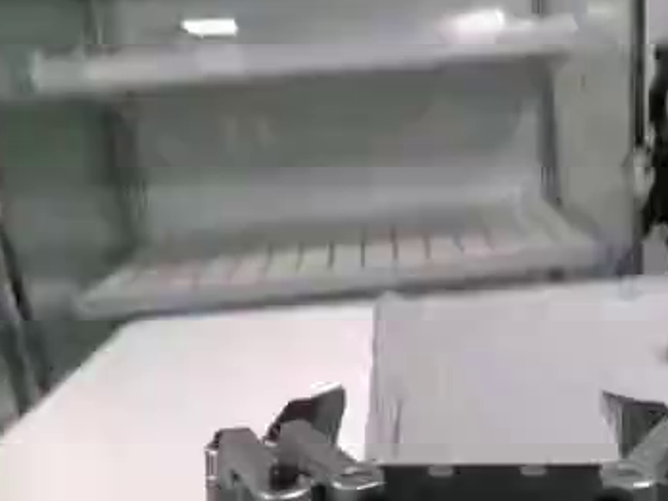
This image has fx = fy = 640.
| depth reading for the surface at column 123, row 108 | 55.9 inches |
| the surface at column 160, row 43 observed depth | 54.9 inches |
| the surface at column 615, row 160 depth | 39.2 inches |
